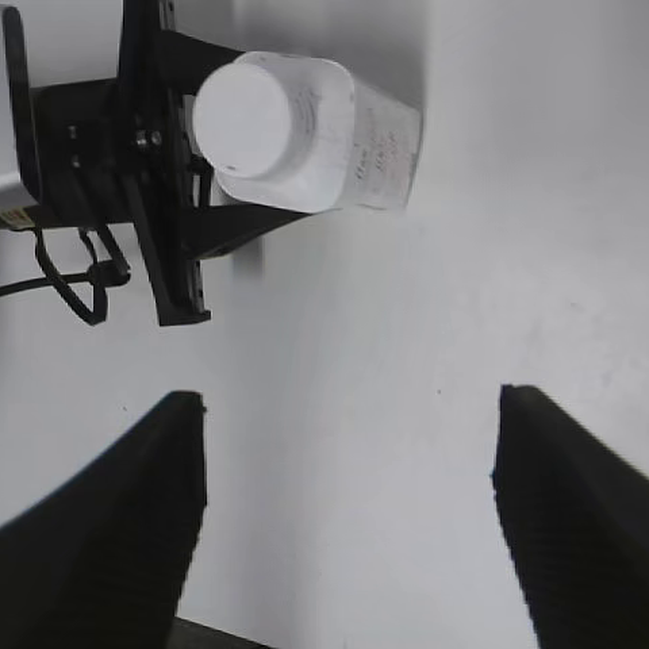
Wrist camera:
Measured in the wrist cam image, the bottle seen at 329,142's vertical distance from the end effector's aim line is 2.5 cm up.
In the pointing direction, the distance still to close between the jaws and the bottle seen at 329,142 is 14.5 cm.
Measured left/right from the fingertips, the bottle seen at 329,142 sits 0.5 cm to the left.
